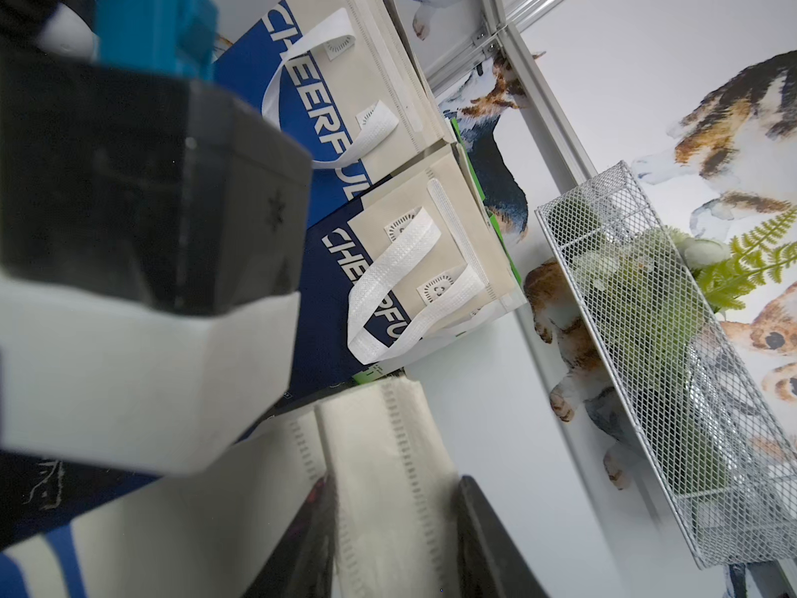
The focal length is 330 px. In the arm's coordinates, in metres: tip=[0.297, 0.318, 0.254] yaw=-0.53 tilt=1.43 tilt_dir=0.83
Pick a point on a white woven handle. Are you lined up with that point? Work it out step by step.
White woven handle: at (402, 256)
Where the gripper would land if lowered vertically: (399, 494)
Error right in the picture ≈ 0.029 m
Error up in the picture ≈ 0.166 m
Picture right, in the arm's axes = (cos(yaw), sin(yaw)) = (cos(-0.53), sin(-0.53)) = (0.863, -0.506)
Picture up, in the arm's axes = (-sin(yaw), cos(yaw)) = (0.506, 0.863)
Move = error right × picture right + error up × picture up = 0.029 × (0.863, -0.506) + 0.166 × (0.506, 0.863) = (0.109, 0.129) m
Goal = tip + move = (0.297, 0.318) + (0.109, 0.129) = (0.406, 0.447) m
Distance to move = √(0.109² + 0.129²) = 0.169 m
Lined up (within 0.02 m)? 0.169 ≥ 0.02, so no
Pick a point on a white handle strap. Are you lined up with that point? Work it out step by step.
White handle strap: at (332, 30)
Where the gripper would land if lowered vertically: (399, 494)
Error right in the picture ≈ -0.099 m
Error up in the picture ≈ 0.347 m
Picture right, in the arm's axes = (cos(yaw), sin(yaw)) = (cos(-0.53), sin(-0.53)) = (0.863, -0.506)
Picture up, in the arm's axes = (-sin(yaw), cos(yaw)) = (0.506, 0.863)
Move = error right × picture right + error up × picture up = -0.099 × (0.863, -0.506) + 0.347 × (0.506, 0.863) = (0.090, 0.350) m
Goal = tip + move = (0.297, 0.318) + (0.090, 0.350) = (0.387, 0.668) m
Distance to move = √(0.090² + 0.350²) = 0.361 m
Lined up (within 0.02 m)? 0.361 ≥ 0.02, so no
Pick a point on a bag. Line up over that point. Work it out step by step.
Bag: at (319, 65)
Where the gripper would land if lowered vertically: (399, 494)
Error right in the picture ≈ -0.087 m
Error up in the picture ≈ 0.354 m
Picture right, in the arm's axes = (cos(yaw), sin(yaw)) = (cos(-0.53), sin(-0.53)) = (0.863, -0.506)
Picture up, in the arm's axes = (-sin(yaw), cos(yaw)) = (0.506, 0.863)
Move = error right × picture right + error up × picture up = -0.087 × (0.863, -0.506) + 0.354 × (0.506, 0.863) = (0.104, 0.350) m
Goal = tip + move = (0.297, 0.318) + (0.104, 0.350) = (0.401, 0.668) m
Distance to move = √(0.104² + 0.350²) = 0.365 m
Already lined up (within 0.02 m)? 0.365 ≥ 0.02, so no
